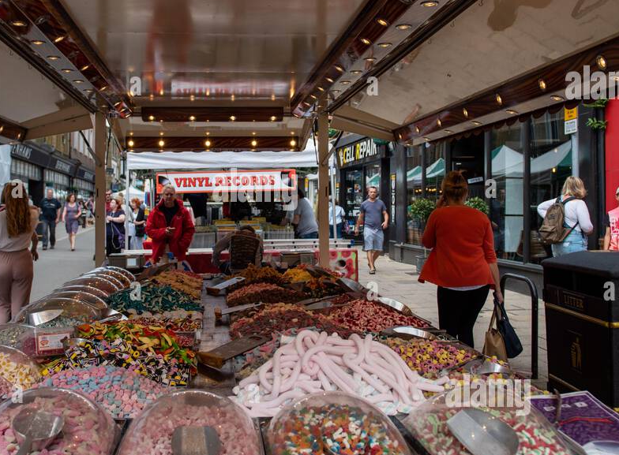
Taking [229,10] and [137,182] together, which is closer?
[229,10]

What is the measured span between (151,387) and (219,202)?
1185 centimetres

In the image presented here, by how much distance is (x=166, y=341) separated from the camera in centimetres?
307

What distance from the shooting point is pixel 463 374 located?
9.23 ft

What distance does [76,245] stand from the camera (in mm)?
22696

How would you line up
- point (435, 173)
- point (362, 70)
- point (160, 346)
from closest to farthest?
point (160, 346) → point (362, 70) → point (435, 173)

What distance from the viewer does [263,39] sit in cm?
483

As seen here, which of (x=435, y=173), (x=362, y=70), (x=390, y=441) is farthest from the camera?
(x=435, y=173)

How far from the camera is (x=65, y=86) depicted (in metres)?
5.61

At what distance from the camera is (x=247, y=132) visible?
30.4 feet

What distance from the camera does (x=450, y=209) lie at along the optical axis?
5263 mm

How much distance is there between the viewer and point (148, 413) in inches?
76.6

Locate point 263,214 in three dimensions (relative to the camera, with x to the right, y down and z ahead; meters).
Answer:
(-1.16, -0.31, 14.23)

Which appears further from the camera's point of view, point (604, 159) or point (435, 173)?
point (435, 173)

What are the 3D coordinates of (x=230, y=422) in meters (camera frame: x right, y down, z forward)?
(-0.27, 0.65, 1.92)

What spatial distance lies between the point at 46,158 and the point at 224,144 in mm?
19879

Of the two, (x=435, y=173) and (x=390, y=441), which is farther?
(x=435, y=173)

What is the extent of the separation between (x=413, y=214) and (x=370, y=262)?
8.73 feet

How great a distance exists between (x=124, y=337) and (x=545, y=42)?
350 centimetres

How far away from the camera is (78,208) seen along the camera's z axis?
22022 millimetres

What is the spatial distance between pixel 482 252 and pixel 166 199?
4571mm

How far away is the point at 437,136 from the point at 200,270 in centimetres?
452

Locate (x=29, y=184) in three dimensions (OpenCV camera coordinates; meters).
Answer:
(-13.52, -2.06, 26.73)
